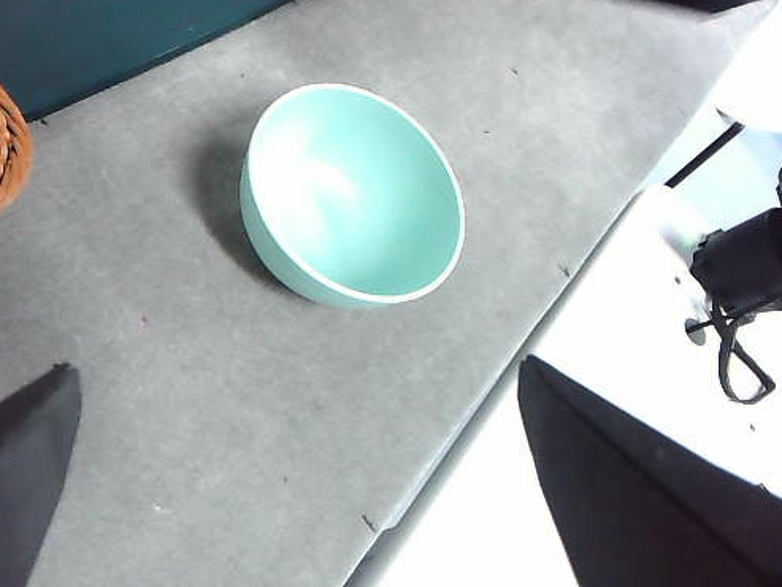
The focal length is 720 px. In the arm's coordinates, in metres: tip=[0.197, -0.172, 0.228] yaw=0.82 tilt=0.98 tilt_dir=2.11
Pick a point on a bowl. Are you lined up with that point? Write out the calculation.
Bowl: at (354, 192)
Where the gripper would land if it went straight down: (108, 547)
Offset right in the image: about 0.115 m
Offset up in the image: about 0.195 m
Image right, in the arm's axes = (cos(yaw), sin(yaw)) = (cos(0.82), sin(0.82)) = (0.682, 0.731)
Image up, in the arm's axes = (-sin(yaw), cos(yaw)) = (-0.731, 0.682)
Move = offset right * image right + offset up * image up = 0.115 * (0.682, 0.731) + 0.195 * (-0.731, 0.682) = (-0.064, 0.217) m
Goal = tip + move = (0.197, -0.172) + (-0.064, 0.217) = (0.133, 0.045) m
Distance to move = sqrt((-0.064)^2 + 0.217^2) = 0.226 m
Lined up (within 0.02 m)? 0.226 >= 0.02, so no
